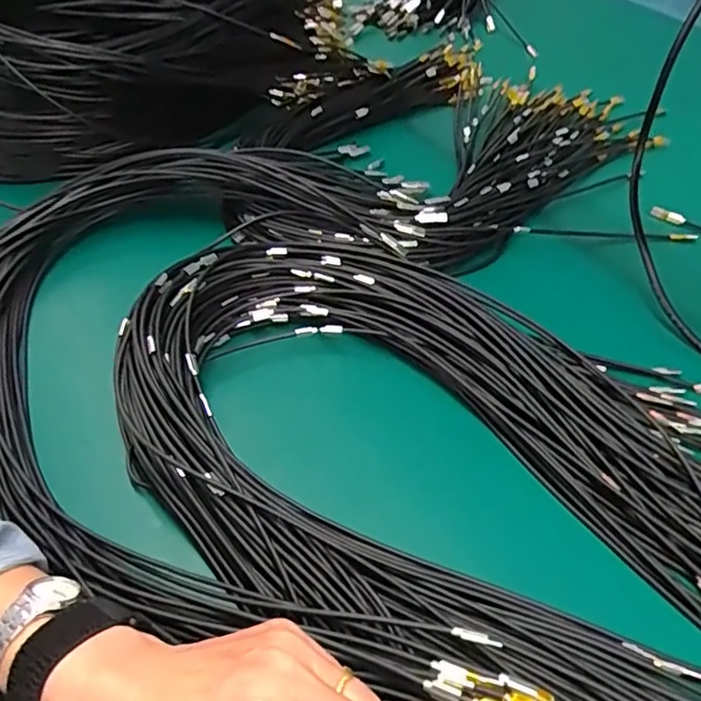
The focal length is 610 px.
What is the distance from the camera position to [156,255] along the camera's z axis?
0.596 metres

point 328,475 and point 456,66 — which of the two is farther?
point 456,66

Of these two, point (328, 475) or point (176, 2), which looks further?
point (176, 2)

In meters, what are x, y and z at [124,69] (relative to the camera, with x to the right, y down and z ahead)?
(-0.227, -0.281, 0.612)

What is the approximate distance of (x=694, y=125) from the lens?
804 millimetres

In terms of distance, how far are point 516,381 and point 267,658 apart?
0.290 meters

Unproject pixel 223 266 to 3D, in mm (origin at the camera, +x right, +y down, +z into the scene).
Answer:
(-103, -67, 491)

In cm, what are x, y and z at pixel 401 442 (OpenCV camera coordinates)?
(3.9, 7.1, 47.0)

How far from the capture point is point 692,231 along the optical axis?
634 mm

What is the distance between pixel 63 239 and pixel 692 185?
77.1 centimetres

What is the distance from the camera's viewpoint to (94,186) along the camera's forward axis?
0.561 meters

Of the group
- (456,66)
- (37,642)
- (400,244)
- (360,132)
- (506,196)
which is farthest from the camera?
(456,66)

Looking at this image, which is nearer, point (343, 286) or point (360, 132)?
point (343, 286)

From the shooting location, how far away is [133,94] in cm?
62.9

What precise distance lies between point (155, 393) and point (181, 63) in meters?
0.415

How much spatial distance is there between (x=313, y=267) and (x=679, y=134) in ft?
1.872

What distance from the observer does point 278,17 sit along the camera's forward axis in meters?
0.692

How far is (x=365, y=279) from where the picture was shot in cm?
51.3

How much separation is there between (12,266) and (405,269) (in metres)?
0.339

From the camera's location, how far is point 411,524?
466mm

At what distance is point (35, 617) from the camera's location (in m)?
0.256

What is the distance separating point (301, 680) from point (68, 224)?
19.01 inches

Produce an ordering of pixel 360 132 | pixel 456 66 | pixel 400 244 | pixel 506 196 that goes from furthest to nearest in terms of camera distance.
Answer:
pixel 456 66 → pixel 360 132 → pixel 506 196 → pixel 400 244
